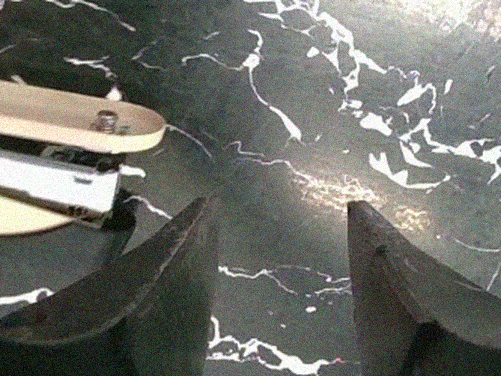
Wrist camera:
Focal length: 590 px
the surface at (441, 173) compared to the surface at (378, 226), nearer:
the surface at (378, 226)
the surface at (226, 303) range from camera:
277 mm
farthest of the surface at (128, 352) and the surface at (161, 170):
the surface at (161, 170)
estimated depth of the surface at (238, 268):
271 mm
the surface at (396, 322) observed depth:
85 mm
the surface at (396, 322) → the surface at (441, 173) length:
192 mm
